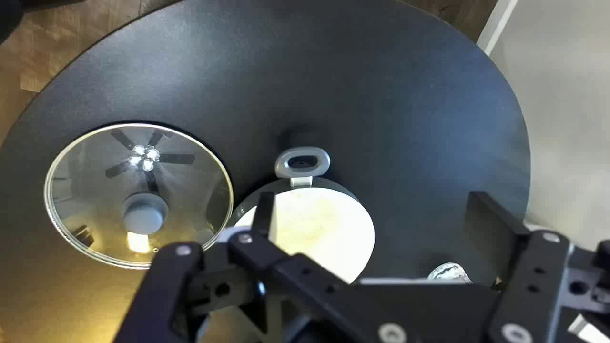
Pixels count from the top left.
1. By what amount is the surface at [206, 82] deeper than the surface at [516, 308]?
approx. 0.412 m
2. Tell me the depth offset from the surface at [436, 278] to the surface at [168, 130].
approx. -0.242 m
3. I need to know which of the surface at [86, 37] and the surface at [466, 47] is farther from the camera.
the surface at [86, 37]
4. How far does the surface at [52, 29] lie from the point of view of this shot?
approx. 1.059 m
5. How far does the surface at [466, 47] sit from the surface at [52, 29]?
approx. 1.166 m
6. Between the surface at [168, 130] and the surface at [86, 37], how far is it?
approx. 0.839 m
